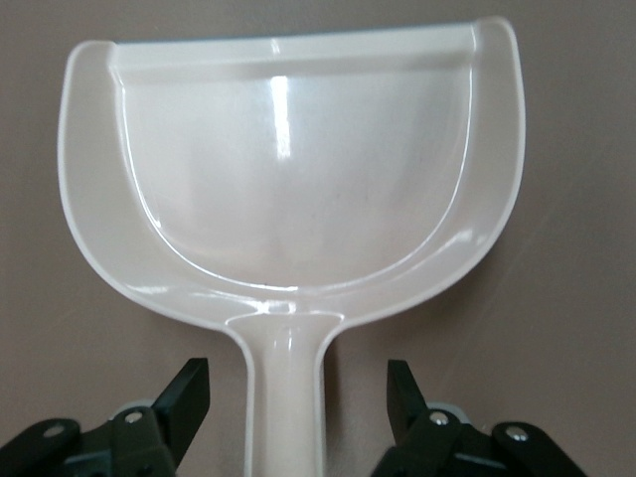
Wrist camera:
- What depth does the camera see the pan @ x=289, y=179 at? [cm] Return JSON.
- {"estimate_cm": 21.9}
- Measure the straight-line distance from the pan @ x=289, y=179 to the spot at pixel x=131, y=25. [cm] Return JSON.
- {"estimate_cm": 13.9}
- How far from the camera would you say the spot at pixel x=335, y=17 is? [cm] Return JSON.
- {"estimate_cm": 22.8}
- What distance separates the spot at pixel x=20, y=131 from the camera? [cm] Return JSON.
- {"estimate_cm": 23.3}
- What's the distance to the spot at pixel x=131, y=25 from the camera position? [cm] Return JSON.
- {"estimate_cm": 23.4}
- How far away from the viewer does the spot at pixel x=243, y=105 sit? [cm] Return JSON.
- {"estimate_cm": 22.4}
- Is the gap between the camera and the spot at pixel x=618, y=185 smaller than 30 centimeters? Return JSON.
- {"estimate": true}
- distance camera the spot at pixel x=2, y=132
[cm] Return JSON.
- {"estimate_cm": 23.4}
